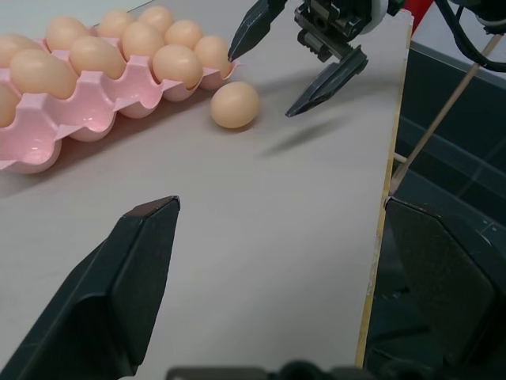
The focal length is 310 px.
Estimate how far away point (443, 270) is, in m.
0.074
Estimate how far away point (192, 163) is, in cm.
25.0
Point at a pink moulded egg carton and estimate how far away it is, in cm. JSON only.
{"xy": [46, 119], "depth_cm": 22.4}
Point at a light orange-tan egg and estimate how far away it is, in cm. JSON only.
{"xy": [185, 32], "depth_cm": 30.8}
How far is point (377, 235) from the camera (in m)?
0.228
